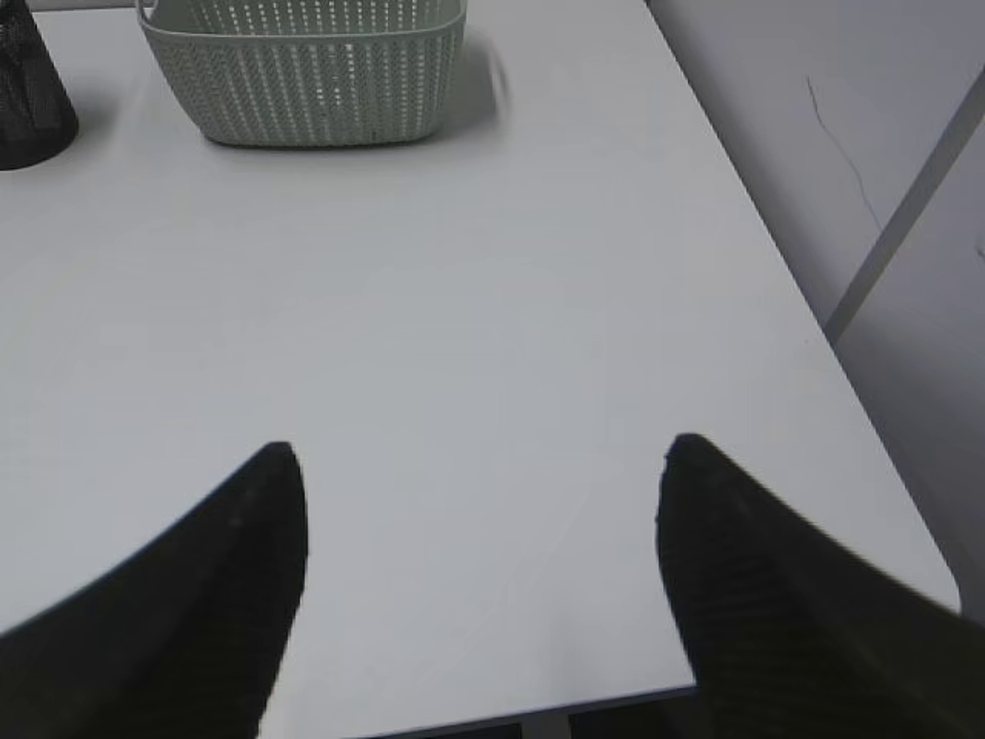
remaining stroke from the gripper tips to the pale green basket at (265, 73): 15.0 in.
the pale green basket left/right from fingers: 4.9 in left.
the pale green basket vertical offset from gripper line, end-effector frame: 1.2 in up.
